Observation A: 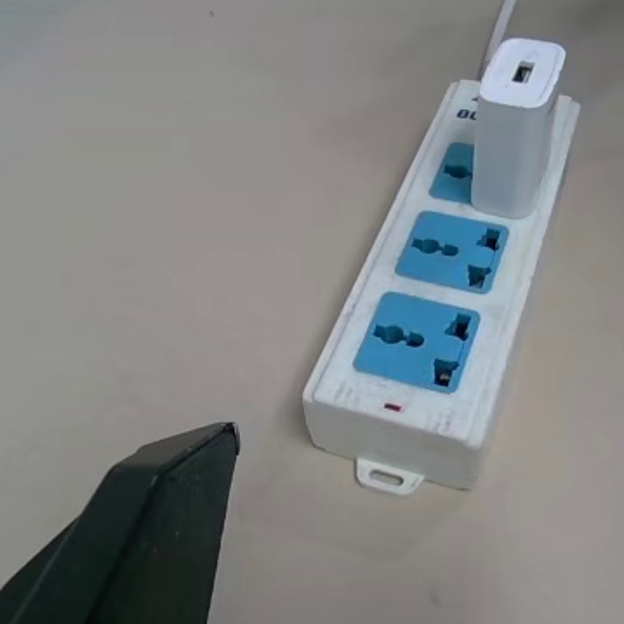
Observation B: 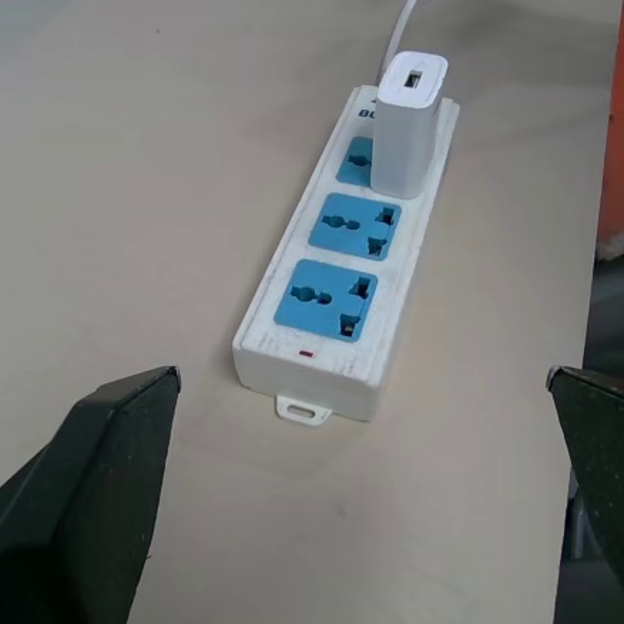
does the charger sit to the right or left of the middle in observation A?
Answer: right
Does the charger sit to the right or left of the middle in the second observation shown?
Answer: right
